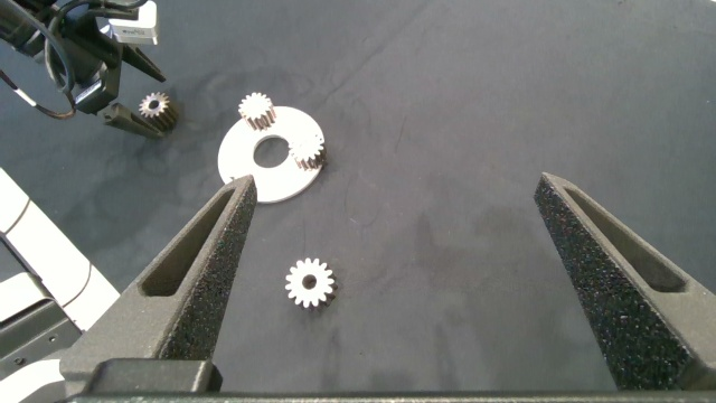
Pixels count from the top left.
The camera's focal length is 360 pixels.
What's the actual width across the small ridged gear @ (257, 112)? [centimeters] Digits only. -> 4.1
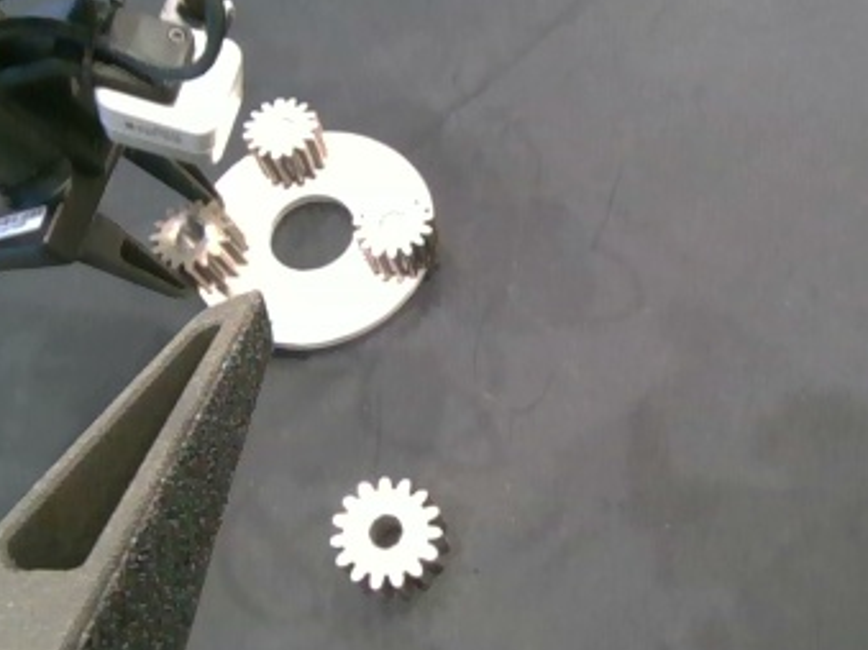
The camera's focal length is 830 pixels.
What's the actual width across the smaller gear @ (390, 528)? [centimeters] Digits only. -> 5.1
